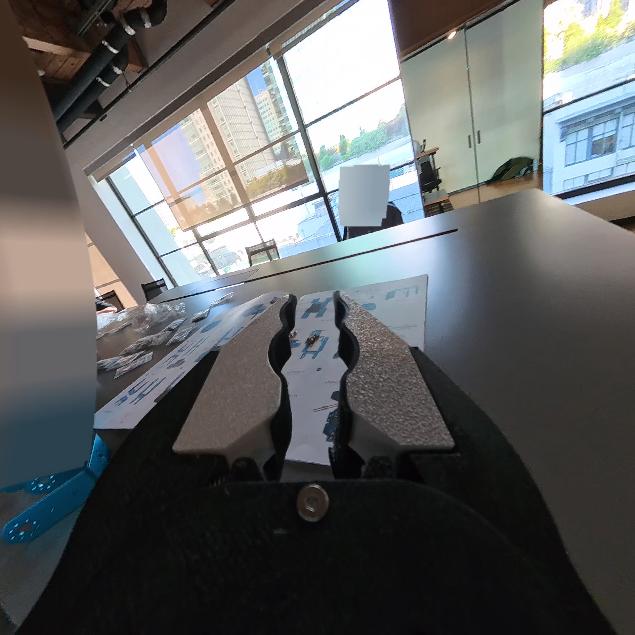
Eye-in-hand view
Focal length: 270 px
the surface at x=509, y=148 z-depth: 226.0cm.
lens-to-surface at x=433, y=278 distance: 35.5cm.
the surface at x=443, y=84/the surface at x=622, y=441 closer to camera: The surface at x=622, y=441.
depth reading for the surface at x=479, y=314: 25.5cm.
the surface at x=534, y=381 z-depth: 17.5cm.
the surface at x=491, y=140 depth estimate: 227.2cm.
